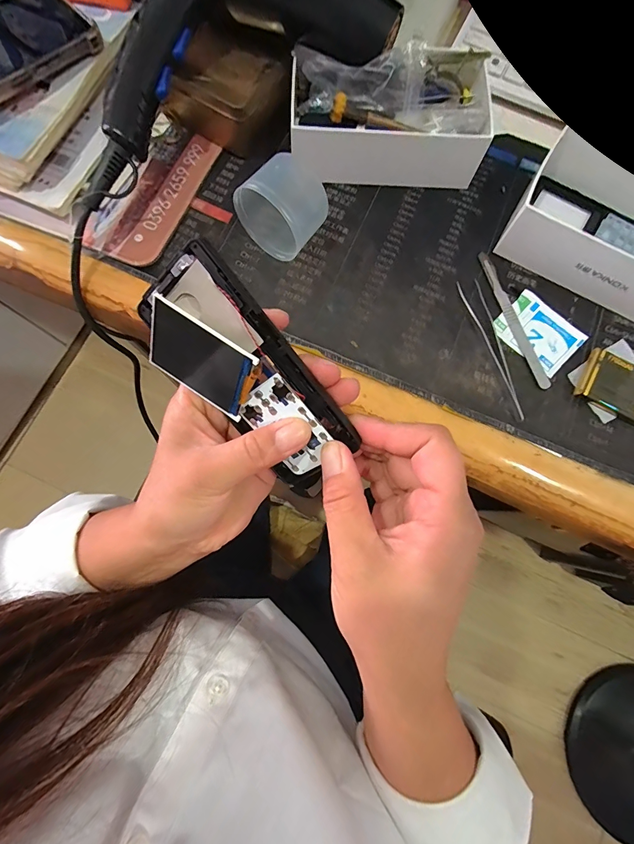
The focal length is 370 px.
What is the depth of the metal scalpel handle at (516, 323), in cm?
32.3
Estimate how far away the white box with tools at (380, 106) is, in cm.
32.8
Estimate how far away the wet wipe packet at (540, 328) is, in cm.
32.0
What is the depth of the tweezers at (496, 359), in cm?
31.5
